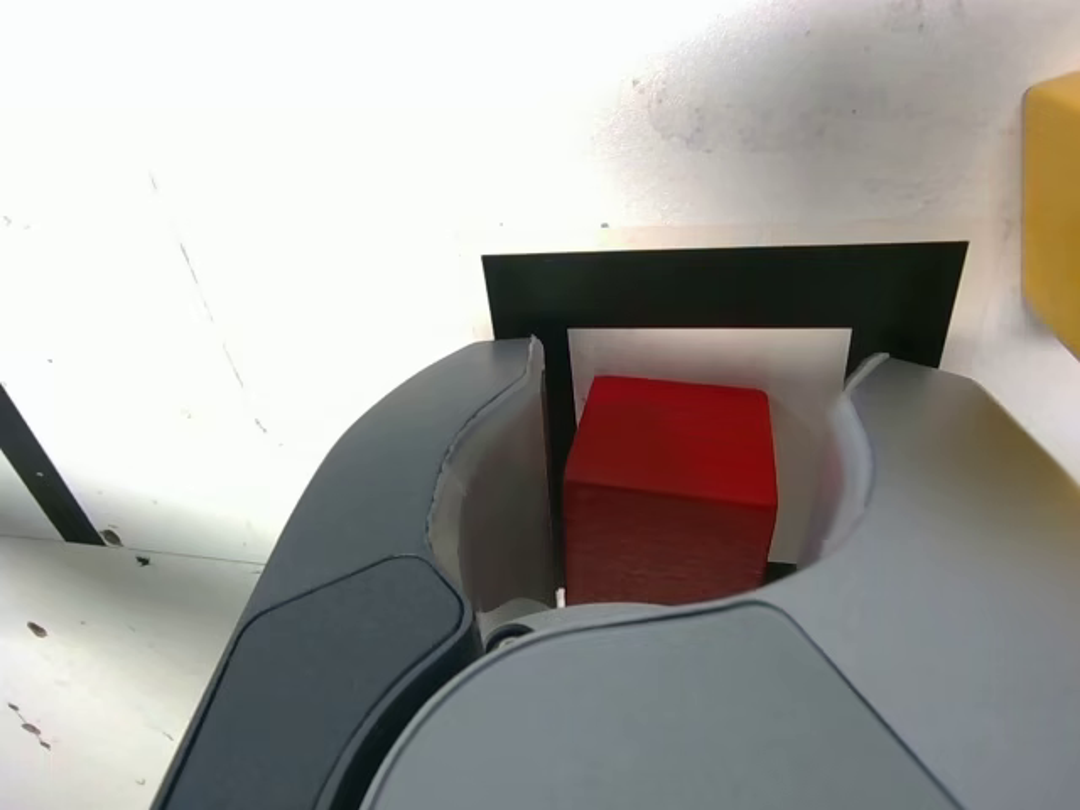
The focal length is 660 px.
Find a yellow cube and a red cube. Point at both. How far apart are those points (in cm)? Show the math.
Yellow cube: pixel (1052, 105), depth ≈ 10.2 cm
Red cube: pixel (669, 488), depth ≈ 12.5 cm
Offset in the image plane ≈ 8.4 cm
Depth offset = 12.5 − 10.2 = 2.3 cm
Straight-line distance = √(offset in the image plane² + depth offset²) = √(8.4² + 2.3²) = 8.7 cm
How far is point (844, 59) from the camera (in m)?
0.112
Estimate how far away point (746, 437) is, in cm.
13.6
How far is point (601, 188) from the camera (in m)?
0.133
